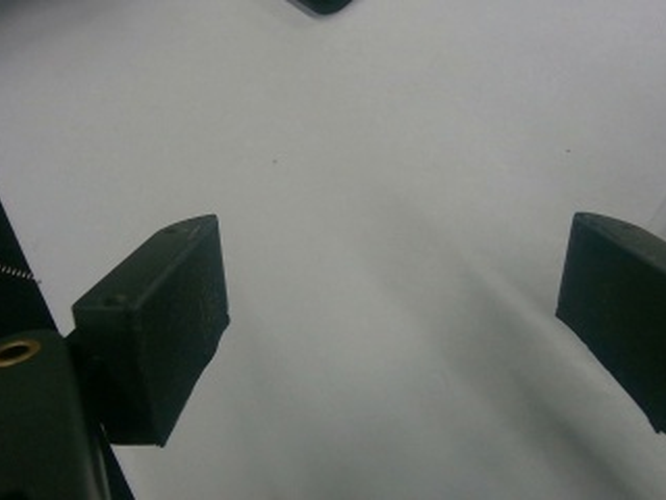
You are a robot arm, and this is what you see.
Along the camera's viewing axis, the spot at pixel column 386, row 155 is 17.3 centimetres out.
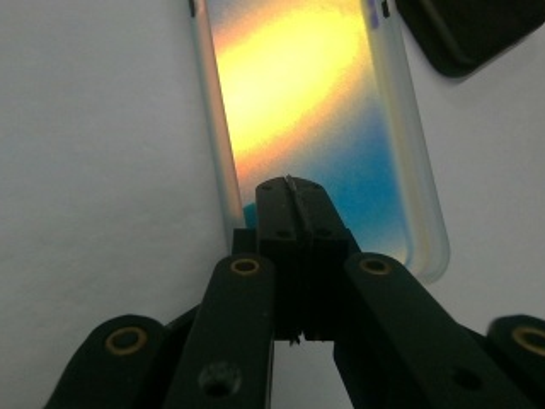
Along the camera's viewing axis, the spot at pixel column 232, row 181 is 11.2 centimetres out.
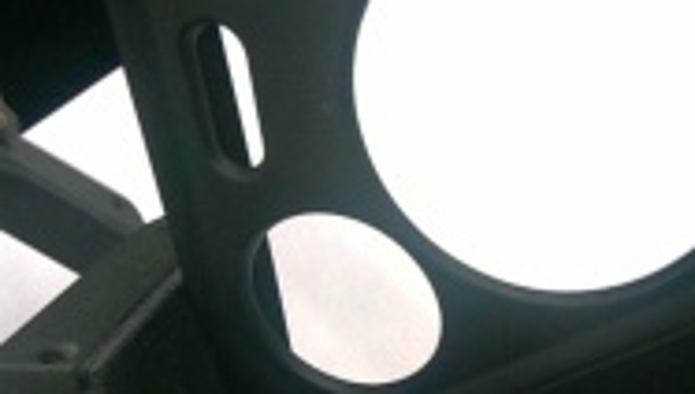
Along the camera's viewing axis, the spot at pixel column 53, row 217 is 21.0 centimetres out.
